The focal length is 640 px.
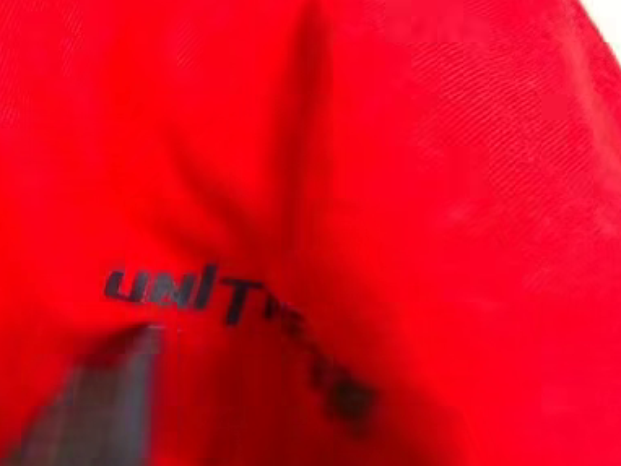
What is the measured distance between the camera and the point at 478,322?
62mm

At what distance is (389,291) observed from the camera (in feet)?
0.21

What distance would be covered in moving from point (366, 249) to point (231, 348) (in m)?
0.04

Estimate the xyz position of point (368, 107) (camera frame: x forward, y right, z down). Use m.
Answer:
(0.070, 0.006, -0.013)

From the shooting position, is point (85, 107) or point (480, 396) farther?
point (85, 107)

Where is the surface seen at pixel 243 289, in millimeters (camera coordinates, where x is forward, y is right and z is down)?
(93, -10, 8)

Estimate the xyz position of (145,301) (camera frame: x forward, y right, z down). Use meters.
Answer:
(0.094, -0.025, 0.010)

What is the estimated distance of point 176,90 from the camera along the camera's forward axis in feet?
0.29

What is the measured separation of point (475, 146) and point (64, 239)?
0.06 meters

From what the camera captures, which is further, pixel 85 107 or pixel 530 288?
pixel 85 107

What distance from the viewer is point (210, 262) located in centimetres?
9.3

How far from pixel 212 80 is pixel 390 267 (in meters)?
0.04

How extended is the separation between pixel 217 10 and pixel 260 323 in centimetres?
4.4

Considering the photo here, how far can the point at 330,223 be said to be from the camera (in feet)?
0.23

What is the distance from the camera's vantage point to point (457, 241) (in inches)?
2.55

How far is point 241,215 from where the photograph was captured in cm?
9.0

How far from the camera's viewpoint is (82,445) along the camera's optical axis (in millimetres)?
64

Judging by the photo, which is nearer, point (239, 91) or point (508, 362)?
point (508, 362)

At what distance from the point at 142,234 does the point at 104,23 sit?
3.1 centimetres

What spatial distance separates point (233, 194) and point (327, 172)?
0.071 ft

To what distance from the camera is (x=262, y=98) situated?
3.29 inches
